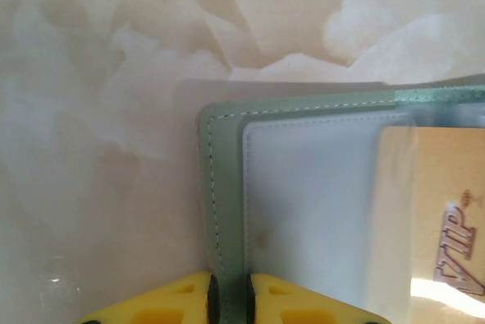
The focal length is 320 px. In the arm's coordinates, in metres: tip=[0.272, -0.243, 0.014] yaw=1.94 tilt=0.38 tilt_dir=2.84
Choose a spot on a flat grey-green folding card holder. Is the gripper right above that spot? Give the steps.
Flat grey-green folding card holder: at (302, 217)
Spot straight below the gripper: (232, 288)
Offset right in the image ~ 0.020 m
Offset up in the image ~ 0.021 m
Image right, in the arm's axes = (cos(yaw), sin(yaw)) = (cos(1.94), sin(1.94)) = (-0.361, 0.933)
Image up, in the arm's axes = (-sin(yaw), cos(yaw)) = (-0.933, -0.361)
Move = offset right * image right + offset up * image up = 0.020 * (-0.361, 0.933) + 0.021 * (-0.933, -0.361) = (-0.027, 0.011) m
Target = tip + move = (0.272, -0.243) + (-0.027, 0.011) = (0.245, -0.232) m
Length of the move = sqrt((-0.027)**2 + 0.011**2) = 0.029 m
Lined up (within 0.02 m)? 0.029 >= 0.02, so no
